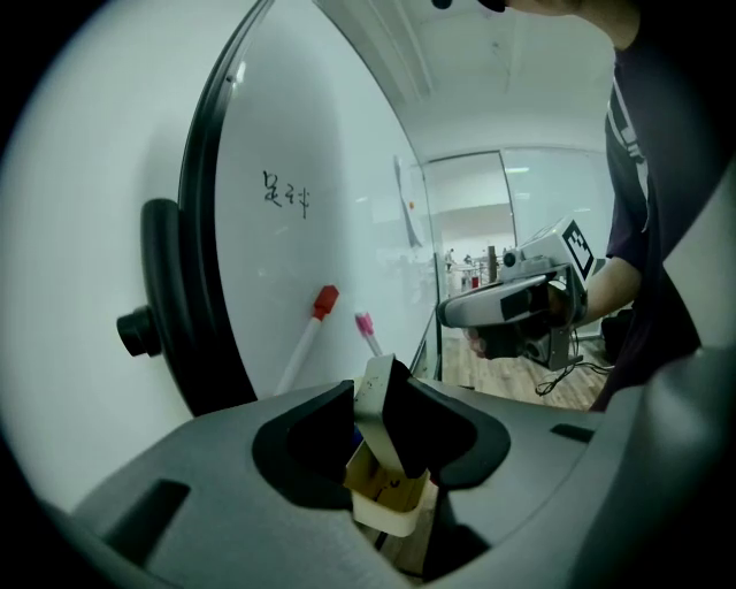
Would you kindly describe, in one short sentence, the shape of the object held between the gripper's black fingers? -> It is a rectangular block.
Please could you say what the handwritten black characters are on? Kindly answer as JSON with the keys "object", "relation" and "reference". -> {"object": "handwritten black characters", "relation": "on", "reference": "whiteboard"}
Which is the more distant of the point at 430,153 and the point at 474,320? -> It's the point at 430,153.
Estimate the distance that separates the eraser located at 373,410 and the point at 401,224. -> It comes to 0.424 m.
How far off is the eraser located at 373,410 from whoever took this picture? -> Roughly 0.081 m from the viewpoint.
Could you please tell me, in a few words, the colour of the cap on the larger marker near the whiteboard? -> Red
